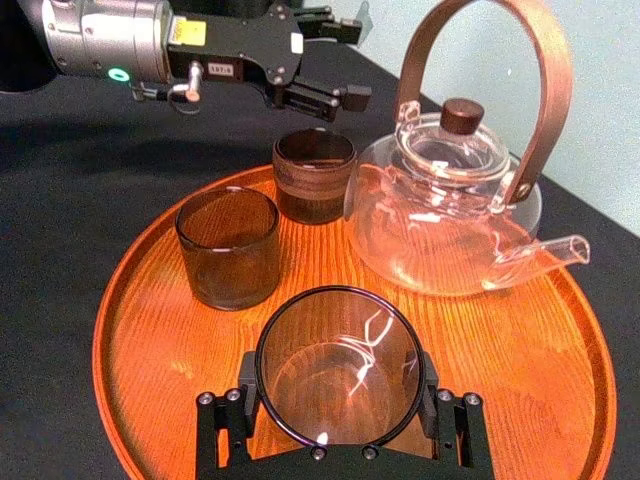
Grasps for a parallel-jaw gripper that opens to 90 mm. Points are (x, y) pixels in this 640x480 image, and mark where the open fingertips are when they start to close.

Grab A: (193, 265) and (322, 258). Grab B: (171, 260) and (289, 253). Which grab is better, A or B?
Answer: B

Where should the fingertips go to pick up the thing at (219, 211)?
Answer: [[166, 257], [294, 240]]

